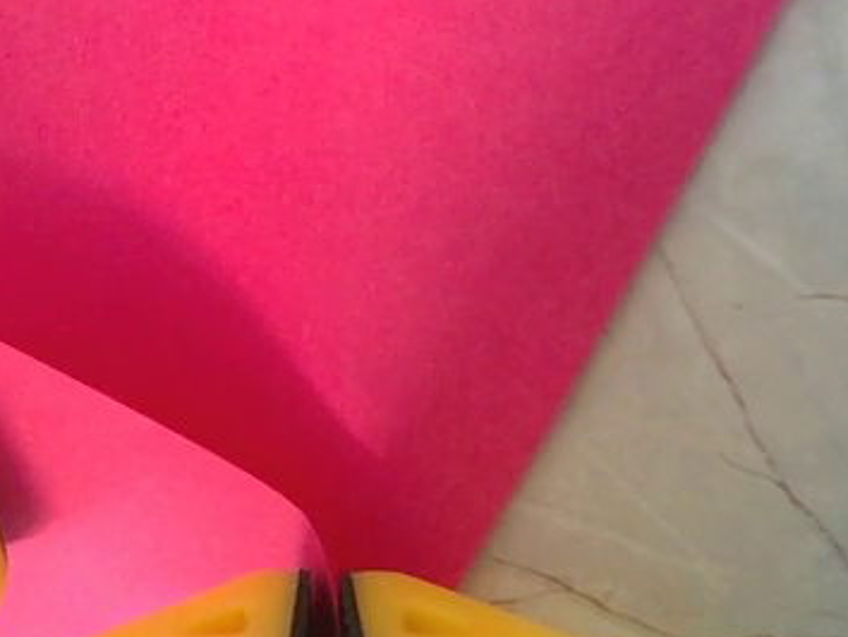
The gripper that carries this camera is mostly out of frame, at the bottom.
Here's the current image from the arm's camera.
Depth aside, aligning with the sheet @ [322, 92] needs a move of 0.000 m to the left and 0.050 m up.
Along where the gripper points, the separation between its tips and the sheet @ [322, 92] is 0.013 m.
